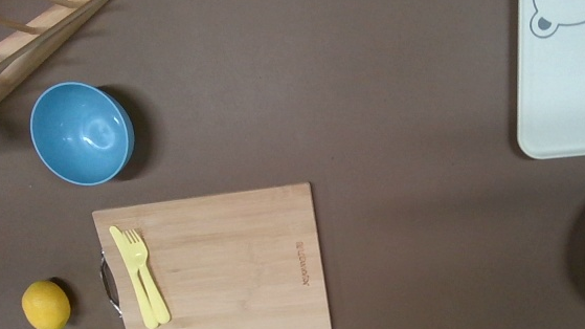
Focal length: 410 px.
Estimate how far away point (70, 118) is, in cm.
56.1
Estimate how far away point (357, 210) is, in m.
0.590
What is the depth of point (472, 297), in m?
0.613
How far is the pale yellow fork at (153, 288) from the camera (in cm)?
64.0
